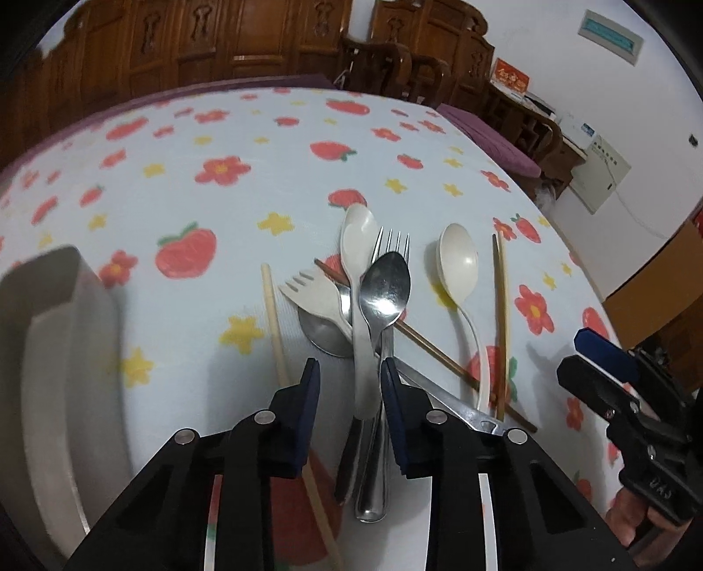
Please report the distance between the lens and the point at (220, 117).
0.288 metres
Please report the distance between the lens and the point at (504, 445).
0.062 metres
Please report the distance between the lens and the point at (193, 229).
0.179 metres
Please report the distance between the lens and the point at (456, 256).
0.199 metres
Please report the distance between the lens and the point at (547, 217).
1.340 metres
